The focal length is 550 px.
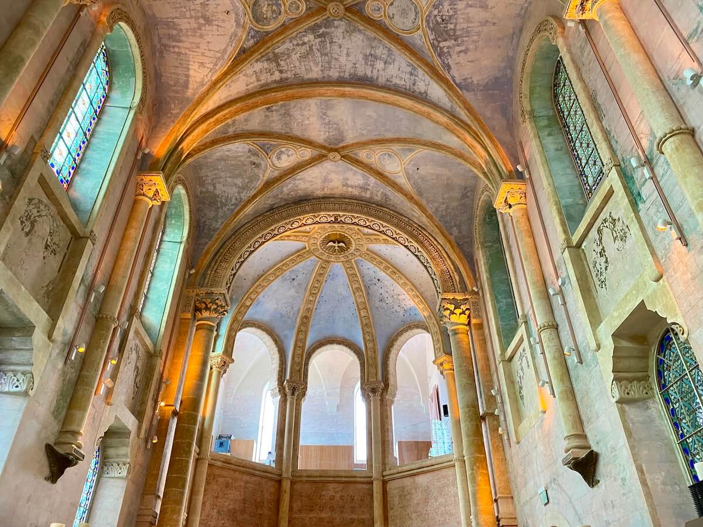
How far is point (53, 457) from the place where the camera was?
24.8ft

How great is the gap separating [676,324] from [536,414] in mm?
4238

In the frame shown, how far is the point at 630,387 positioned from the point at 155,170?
29.4ft

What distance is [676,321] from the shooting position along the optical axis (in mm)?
5855

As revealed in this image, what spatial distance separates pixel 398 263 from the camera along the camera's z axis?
63.6 feet

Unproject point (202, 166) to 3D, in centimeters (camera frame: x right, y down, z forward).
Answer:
(-393, -256, 1466)

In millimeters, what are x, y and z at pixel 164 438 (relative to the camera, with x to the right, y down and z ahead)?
(-4101, 3832, 12148)

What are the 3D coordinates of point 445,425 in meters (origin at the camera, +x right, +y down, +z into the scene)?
(3.44, 5.93, 20.30)

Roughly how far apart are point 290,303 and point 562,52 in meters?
14.3

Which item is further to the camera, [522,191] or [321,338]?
[321,338]

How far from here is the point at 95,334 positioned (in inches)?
345

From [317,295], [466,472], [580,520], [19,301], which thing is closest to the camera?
[19,301]

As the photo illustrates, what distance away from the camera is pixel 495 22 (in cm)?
1108

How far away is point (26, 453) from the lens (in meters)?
6.97

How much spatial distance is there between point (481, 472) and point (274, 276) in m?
9.94

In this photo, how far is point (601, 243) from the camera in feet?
25.7

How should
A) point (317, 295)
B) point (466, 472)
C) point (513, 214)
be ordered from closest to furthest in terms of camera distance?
point (513, 214) < point (466, 472) < point (317, 295)

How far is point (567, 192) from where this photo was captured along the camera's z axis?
30.2 ft

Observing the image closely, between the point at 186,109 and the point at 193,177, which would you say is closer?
the point at 186,109

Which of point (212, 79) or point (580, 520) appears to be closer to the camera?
point (580, 520)

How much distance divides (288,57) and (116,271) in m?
6.18

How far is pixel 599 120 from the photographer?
7836 mm

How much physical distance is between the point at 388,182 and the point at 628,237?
9.18 meters
